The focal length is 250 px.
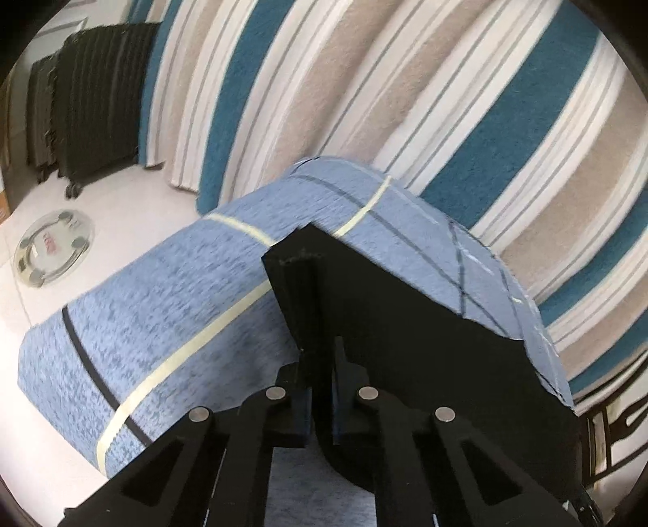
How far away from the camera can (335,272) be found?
189mm

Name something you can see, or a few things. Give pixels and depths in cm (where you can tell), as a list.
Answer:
- pale floor (134, 194): 61.6 cm
- round glass scale (53, 247)
- dark ribbed suitcase (96, 97)
- black fabric (405, 324): 18.5 cm

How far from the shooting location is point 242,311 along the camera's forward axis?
5.46 inches

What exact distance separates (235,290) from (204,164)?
1.699ft

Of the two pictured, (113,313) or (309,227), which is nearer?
(113,313)

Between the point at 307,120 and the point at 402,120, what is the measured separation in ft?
0.642

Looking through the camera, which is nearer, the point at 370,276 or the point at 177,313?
the point at 177,313

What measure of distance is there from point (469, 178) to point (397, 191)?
0.200 m

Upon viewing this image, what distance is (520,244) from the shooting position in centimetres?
46.1

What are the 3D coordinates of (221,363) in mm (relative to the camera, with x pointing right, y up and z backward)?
(-51, -46, -113)

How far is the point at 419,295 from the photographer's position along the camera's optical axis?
0.724ft

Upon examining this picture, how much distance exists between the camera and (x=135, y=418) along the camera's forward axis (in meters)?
0.075

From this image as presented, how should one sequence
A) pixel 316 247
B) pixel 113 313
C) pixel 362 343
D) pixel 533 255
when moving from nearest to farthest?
1. pixel 113 313
2. pixel 362 343
3. pixel 316 247
4. pixel 533 255

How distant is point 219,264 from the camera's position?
0.503 ft

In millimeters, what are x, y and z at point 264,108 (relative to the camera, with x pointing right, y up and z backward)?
(-128, 363, -461)

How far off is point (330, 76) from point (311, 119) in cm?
10.4

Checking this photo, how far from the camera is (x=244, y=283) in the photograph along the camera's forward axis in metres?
0.151

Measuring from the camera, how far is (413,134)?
1.447ft
